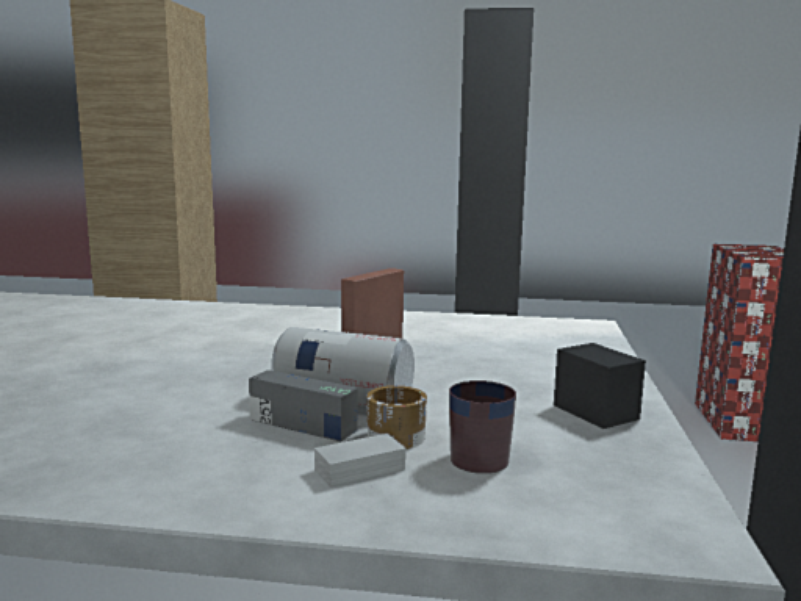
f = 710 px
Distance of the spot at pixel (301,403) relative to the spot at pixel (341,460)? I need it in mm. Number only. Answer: 100
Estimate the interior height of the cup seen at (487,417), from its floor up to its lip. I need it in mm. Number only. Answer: 51
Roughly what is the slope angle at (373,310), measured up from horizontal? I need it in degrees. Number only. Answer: 90
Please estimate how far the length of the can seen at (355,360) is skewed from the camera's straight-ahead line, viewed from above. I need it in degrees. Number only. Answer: 71
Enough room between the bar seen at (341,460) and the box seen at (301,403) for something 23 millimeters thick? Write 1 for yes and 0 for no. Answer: 1
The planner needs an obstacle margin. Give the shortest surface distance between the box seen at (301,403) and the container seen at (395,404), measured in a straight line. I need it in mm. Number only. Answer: 11
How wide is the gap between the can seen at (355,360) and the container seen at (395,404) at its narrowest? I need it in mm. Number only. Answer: 11
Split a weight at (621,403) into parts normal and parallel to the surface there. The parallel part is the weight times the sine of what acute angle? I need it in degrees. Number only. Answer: 90
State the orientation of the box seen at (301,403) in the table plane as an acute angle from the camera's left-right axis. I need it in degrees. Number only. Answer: 28
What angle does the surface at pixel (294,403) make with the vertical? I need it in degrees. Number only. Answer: 0
